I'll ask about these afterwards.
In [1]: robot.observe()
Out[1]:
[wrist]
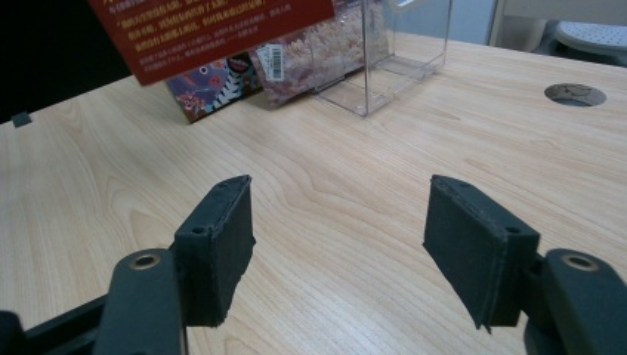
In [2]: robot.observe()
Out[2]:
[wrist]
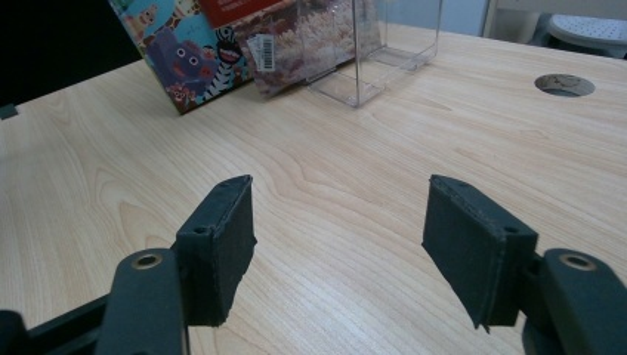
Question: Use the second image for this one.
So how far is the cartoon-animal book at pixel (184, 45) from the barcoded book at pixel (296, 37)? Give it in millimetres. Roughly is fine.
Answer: The distance is about 129 mm.

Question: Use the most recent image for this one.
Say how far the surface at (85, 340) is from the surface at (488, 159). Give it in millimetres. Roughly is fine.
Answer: About 271 mm.

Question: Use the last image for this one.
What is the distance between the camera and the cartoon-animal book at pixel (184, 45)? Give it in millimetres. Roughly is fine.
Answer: 366 mm.

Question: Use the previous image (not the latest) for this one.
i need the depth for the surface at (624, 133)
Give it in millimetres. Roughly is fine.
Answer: Close to 265 mm.

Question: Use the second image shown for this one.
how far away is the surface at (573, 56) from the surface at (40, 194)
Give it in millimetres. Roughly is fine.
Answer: Around 573 mm, point to point.

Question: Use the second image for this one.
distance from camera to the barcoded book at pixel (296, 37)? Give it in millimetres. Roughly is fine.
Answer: About 370 mm.

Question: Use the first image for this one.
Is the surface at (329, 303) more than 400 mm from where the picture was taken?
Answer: No.

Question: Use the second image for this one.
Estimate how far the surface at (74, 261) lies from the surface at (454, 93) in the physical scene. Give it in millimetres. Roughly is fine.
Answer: The distance is about 369 mm.

